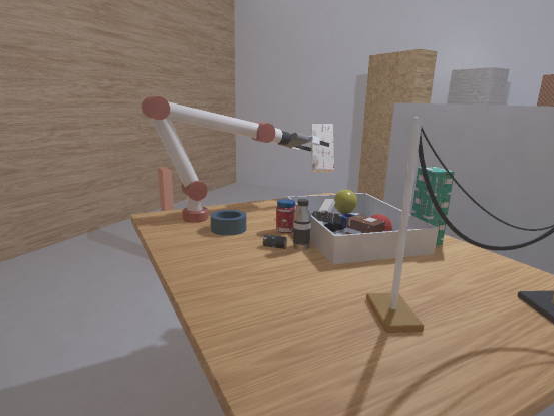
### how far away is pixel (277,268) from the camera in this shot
Roughly 88.3 cm.

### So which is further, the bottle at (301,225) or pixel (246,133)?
Pixel (246,133).

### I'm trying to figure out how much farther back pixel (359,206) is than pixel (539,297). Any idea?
Roughly 60.4 cm.

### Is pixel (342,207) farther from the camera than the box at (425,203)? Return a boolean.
True

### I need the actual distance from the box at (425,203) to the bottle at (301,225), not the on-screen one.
Roughly 35.8 cm.

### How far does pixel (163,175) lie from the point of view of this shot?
Roughly 234.6 cm.

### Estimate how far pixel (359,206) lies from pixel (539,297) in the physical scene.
Roughly 67.6 cm.

